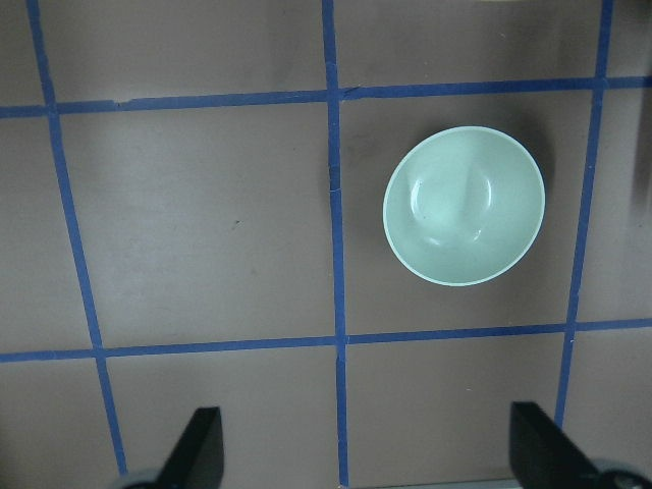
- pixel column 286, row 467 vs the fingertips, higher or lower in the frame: lower
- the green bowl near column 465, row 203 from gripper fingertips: 12.4 inches
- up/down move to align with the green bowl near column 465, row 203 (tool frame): 2.5 inches up
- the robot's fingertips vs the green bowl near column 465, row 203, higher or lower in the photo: lower
